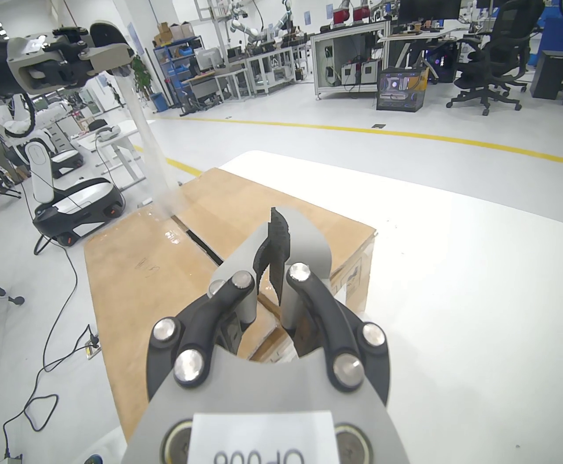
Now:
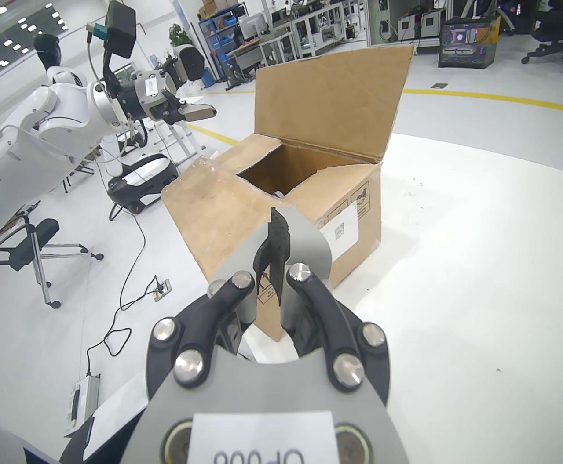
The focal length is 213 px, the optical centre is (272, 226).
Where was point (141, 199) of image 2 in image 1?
[75, 230]
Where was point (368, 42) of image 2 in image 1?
[315, 85]
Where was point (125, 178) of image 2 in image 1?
[56, 205]
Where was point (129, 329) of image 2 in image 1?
[55, 396]
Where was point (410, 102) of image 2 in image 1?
[356, 139]
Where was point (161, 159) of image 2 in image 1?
[102, 184]
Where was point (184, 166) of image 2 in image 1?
[130, 192]
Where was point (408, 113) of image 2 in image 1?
[355, 148]
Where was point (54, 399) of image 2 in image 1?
out of view
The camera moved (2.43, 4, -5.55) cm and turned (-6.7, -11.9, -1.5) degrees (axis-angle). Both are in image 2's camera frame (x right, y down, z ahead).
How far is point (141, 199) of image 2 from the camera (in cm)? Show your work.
Same point in image 1: (75, 230)
Lens distortion: too large to triangulate
Estimated depth ~ 212.2 cm
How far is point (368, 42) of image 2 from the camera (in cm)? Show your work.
Same point in image 1: (315, 85)
Lens distortion: too large to triangulate
Estimated depth ~ 293.2 cm
